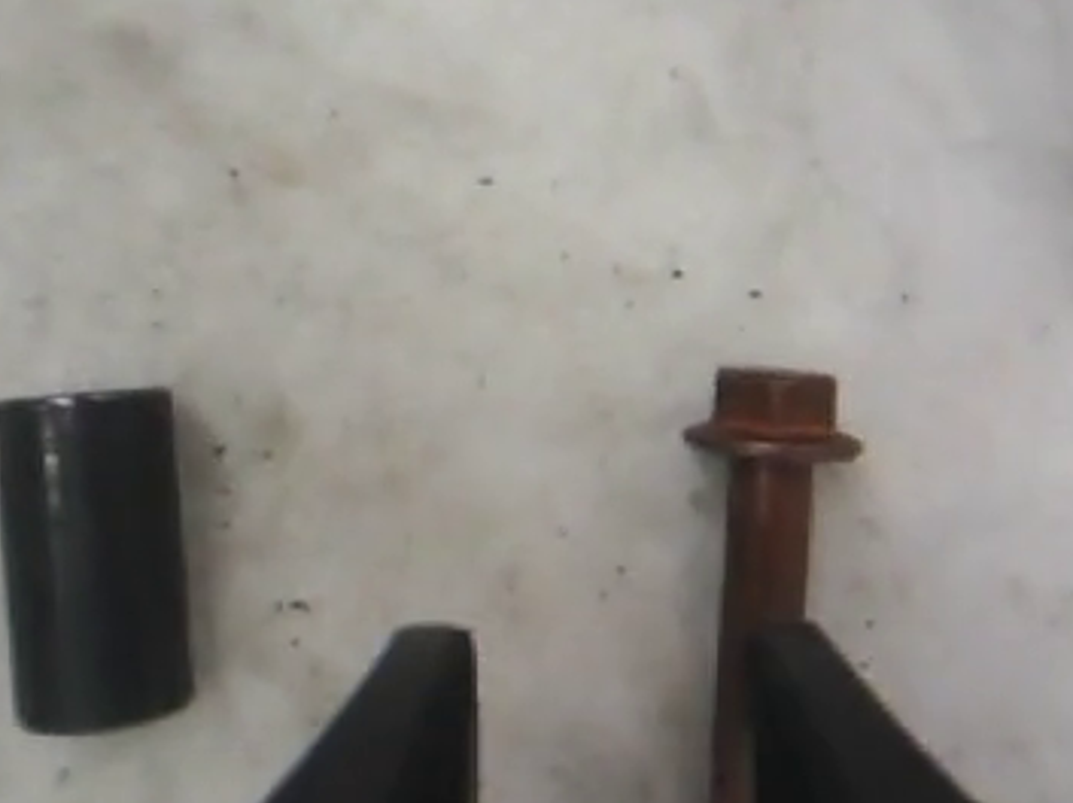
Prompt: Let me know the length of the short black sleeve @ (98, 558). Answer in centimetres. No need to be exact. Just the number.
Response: 3

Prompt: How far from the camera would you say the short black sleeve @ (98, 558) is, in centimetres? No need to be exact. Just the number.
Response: 15

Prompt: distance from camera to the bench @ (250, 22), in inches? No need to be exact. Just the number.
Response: 7

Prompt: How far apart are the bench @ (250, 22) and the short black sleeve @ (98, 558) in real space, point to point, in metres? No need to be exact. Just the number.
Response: 0.06

